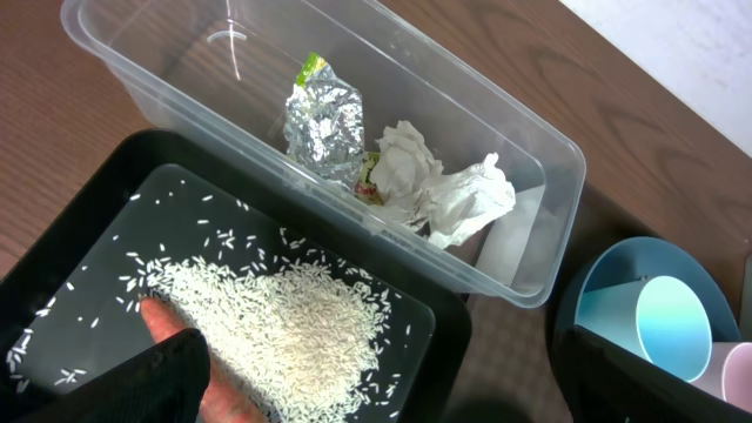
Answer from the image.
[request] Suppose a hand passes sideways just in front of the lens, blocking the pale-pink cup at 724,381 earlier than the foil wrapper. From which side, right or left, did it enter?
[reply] Right.
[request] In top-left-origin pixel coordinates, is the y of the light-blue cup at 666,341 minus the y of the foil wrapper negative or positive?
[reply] Positive.
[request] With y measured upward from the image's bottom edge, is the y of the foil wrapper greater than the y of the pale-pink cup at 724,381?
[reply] Yes.
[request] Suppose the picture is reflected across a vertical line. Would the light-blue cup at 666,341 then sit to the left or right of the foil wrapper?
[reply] Left.
